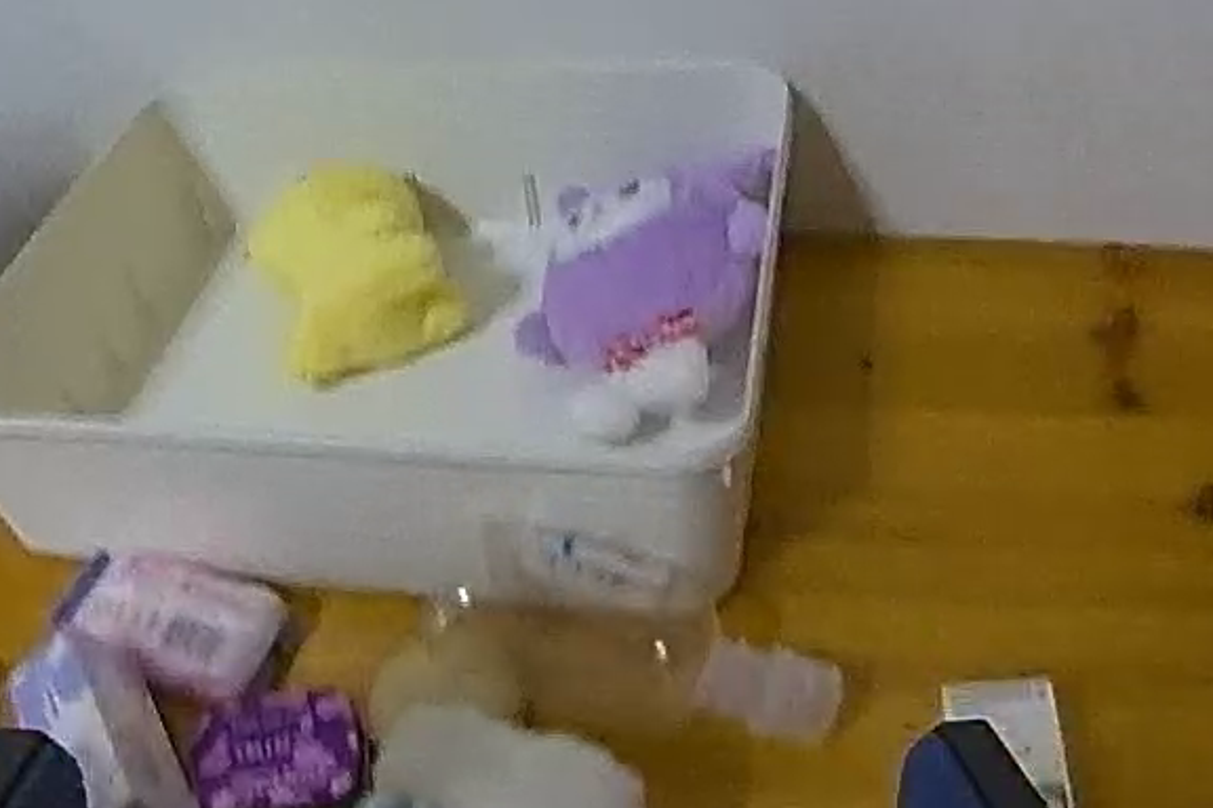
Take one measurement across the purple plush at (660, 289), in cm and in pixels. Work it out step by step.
Real size ≈ 8.6 cm
Edge pixels: (549, 260), (752, 314)
Size in pixels = √((752 − 549)² + (314 − 260)²) = 210 px
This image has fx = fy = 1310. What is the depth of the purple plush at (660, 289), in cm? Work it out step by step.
Depth = focal length × real size / size in pixels = 1310 × 8.6 / 210 = 53.6 cm
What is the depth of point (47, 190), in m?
0.731
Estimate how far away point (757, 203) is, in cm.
50.4
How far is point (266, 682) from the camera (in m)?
0.464
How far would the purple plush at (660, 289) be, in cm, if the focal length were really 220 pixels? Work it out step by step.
Depth = focal length × real size / size in pixels = 220 × 8.6 / 210 = 9.0 cm
